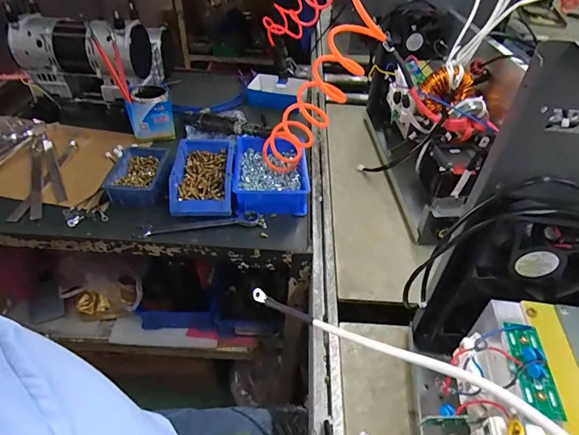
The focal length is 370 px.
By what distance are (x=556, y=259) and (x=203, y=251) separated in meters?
0.523

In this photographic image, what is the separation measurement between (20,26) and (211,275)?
78.0cm

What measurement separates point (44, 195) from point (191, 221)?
0.322m

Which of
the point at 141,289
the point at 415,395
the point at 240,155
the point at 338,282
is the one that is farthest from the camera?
the point at 141,289

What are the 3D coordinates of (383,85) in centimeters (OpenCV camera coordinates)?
(23.6, -33.3, 94.1)

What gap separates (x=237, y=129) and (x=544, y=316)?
27.01 inches

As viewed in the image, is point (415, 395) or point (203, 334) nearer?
point (415, 395)

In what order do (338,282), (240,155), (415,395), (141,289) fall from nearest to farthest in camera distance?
(415,395), (338,282), (240,155), (141,289)

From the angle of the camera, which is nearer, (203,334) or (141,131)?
(141,131)

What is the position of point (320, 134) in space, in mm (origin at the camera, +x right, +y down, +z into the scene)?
(85, -226, 1024)

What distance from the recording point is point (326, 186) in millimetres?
845

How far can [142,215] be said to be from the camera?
0.737 m

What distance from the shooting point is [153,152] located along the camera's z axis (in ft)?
2.667

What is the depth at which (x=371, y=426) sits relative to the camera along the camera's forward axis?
0.482 metres

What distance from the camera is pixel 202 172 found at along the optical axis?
2.565ft

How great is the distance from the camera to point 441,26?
34.67 inches

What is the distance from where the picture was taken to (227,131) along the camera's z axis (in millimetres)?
908

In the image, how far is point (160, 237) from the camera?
69.6cm

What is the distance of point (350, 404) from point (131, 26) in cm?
92.3

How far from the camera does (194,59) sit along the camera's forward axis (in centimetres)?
242.9

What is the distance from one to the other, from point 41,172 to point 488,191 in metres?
0.892

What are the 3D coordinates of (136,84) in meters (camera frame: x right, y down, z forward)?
(-0.398, -0.346, 0.972)

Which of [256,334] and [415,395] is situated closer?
[415,395]
